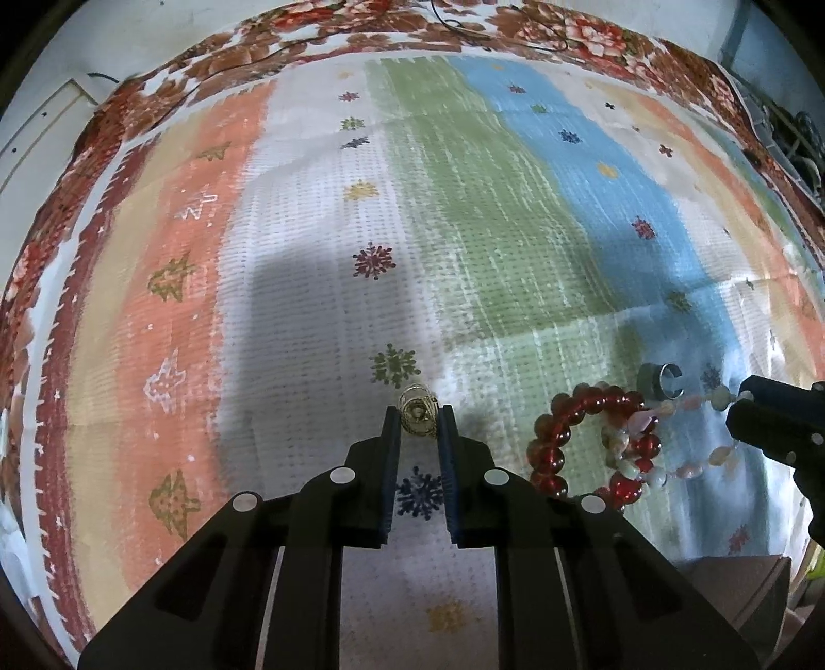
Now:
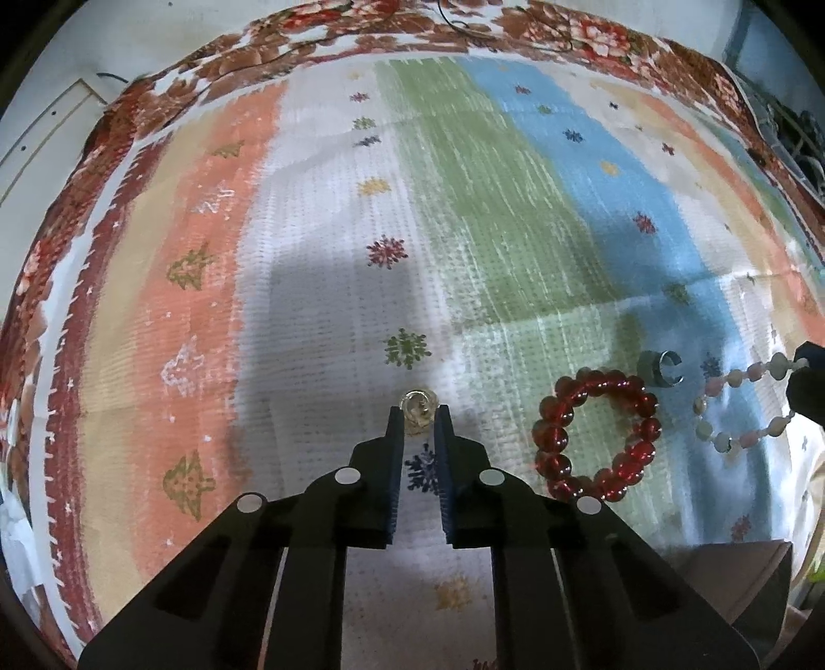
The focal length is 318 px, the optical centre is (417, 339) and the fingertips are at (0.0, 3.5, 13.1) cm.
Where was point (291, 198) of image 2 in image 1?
[275, 203]
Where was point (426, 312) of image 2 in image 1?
[415, 326]
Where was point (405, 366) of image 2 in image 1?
[393, 384]
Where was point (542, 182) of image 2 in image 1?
[537, 185]
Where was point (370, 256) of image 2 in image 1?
[356, 265]
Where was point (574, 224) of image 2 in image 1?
[571, 229]
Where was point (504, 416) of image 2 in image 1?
[497, 437]
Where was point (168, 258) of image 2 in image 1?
[150, 268]
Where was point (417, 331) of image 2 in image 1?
[406, 346]
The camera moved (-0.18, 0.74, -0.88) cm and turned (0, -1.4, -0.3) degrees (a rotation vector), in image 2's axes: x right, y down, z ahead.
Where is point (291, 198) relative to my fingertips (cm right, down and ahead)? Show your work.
Same point in image 1: (275, 203)
Lens distortion: too large to triangulate
Depth ≈ 19.2 cm
Right of the camera ≈ -8.8 cm
Down from the camera ≈ -9.8 cm
From the fingertips = (right, down, depth) - fingertips = (-8.8, -9.8, 19.2) - (0.0, 3.5, 13.1) = (-8.8, -13.3, 6.1) cm
Would closing now pinch that exact spot? no
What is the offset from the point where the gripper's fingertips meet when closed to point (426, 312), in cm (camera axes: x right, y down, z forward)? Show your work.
Same point in image 1: (415, 326)
Lens distortion: small
With the camera's turn undone = (415, 326) rotated by (0, 1.4, 0.3) degrees = (423, 326)
Parallax in y = 326 - 312 = 14 px
Pixels from centre = 326 - 339 = -13 px
Depth = (focal length · move down - pixels from centre · move ahead) / parallax = (318 · 0.74 - (-13) · (-0.88)) / 14 = (235.32 - 11.44) / 14 = 223.88 / 14 = 16.0 cm
Right of the camera = (x - centre x) · depth / focal length = (426 - 417) · 16.0 / 318 = 0.5 cm
Down from the camera = (y - centre y) · depth / focal length = (312 - 339) · 16.0 / 318 = -1.4 cm
From the fingertips = (right, down, depth) - fingertips = (0.5, -1.4, 16.0) - (0.0, 3.5, 13.1) = (0.5, -4.9, 2.9) cm
Would closing now pinch that exact spot? no
